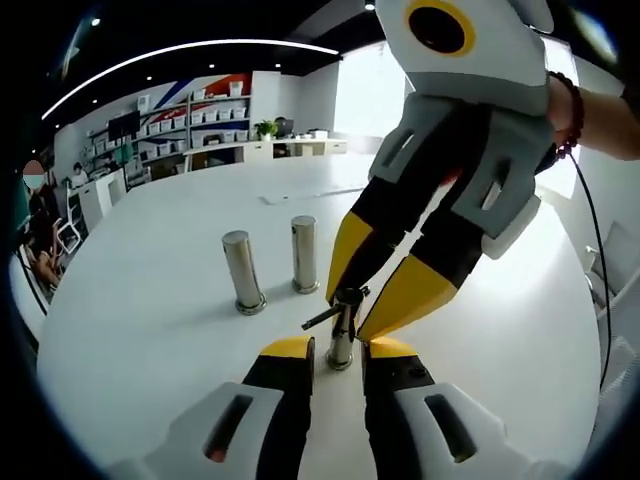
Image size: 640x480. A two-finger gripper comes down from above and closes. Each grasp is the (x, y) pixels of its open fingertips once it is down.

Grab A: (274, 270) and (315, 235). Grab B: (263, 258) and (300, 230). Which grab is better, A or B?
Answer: A

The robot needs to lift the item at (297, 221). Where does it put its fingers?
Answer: [[279, 253], [328, 253]]

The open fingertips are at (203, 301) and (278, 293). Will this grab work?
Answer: No

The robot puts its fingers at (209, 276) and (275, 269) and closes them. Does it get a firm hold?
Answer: Yes

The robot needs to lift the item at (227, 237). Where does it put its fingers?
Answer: [[204, 277], [281, 266]]

